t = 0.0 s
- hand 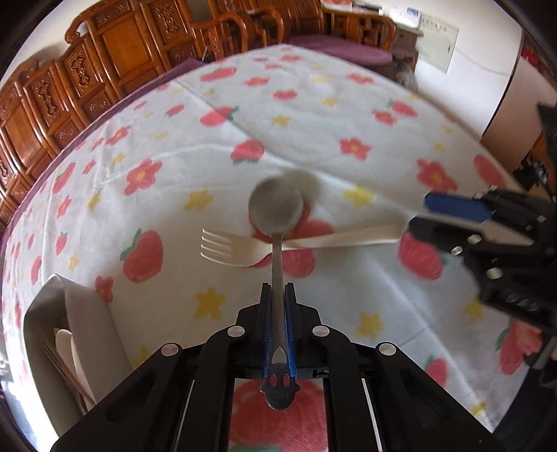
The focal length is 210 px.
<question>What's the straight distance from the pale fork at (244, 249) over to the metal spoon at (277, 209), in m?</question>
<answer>0.041 meters</answer>
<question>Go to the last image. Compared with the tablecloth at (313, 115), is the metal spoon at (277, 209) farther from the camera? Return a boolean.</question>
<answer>false</answer>
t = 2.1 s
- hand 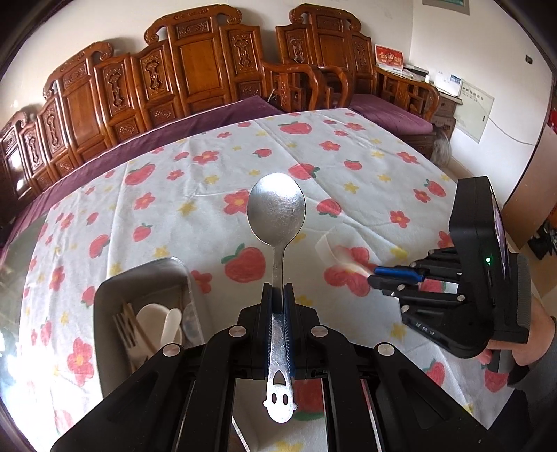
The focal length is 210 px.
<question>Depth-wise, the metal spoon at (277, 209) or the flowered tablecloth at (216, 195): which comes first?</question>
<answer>the metal spoon</answer>
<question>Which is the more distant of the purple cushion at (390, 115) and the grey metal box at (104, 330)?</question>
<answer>the purple cushion</answer>
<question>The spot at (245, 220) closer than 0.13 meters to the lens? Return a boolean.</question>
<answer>false</answer>
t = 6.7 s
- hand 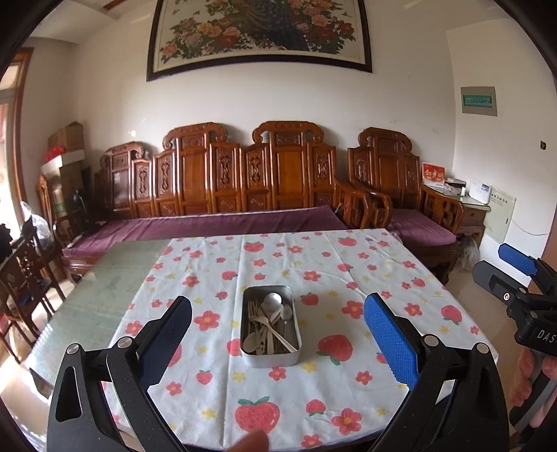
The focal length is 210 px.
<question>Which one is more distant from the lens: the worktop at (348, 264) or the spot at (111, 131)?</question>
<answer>the spot at (111, 131)</answer>
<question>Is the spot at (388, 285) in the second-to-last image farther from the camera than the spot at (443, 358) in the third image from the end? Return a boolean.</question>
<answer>true</answer>
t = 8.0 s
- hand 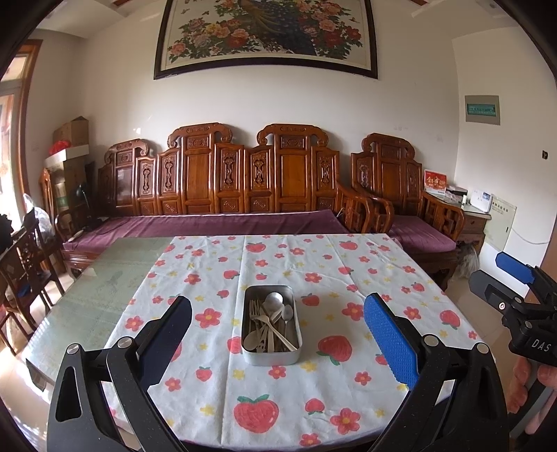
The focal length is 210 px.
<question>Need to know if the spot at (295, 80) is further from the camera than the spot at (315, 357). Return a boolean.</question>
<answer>true</answer>
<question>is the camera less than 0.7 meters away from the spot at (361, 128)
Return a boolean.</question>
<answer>false</answer>
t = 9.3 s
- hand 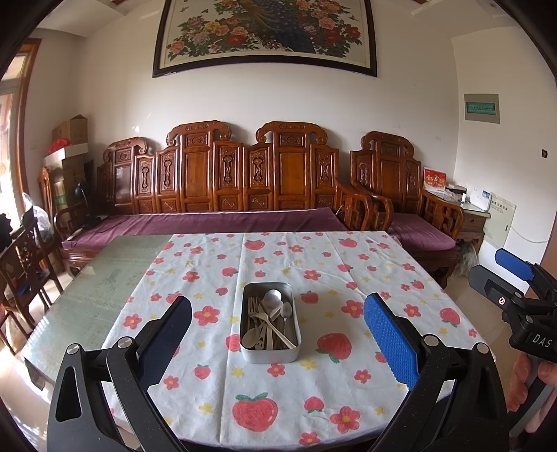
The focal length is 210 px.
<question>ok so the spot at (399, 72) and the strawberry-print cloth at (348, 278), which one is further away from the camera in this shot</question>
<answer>the spot at (399, 72)</answer>
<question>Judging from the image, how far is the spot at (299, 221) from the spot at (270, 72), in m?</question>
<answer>1.145 meters</answer>
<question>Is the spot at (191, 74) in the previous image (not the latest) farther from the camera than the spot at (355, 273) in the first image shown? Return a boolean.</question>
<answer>true</answer>
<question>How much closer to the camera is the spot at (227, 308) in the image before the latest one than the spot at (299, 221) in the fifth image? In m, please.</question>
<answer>0.800 meters</answer>
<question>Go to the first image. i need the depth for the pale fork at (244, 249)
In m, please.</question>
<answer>0.156 meters</answer>
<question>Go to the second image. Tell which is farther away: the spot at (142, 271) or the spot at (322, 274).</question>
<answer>the spot at (322, 274)</answer>
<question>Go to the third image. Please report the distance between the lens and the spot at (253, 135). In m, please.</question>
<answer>1.409 meters</answer>
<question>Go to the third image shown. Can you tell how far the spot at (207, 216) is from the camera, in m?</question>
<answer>1.438 meters</answer>
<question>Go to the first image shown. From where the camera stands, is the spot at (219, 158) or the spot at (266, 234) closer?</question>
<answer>the spot at (266, 234)</answer>
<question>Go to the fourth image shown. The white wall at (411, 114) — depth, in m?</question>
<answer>1.374 meters</answer>
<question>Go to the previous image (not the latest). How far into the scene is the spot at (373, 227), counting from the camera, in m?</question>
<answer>1.194 meters</answer>
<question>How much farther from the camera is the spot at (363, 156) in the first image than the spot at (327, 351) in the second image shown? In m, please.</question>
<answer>0.126 meters</answer>
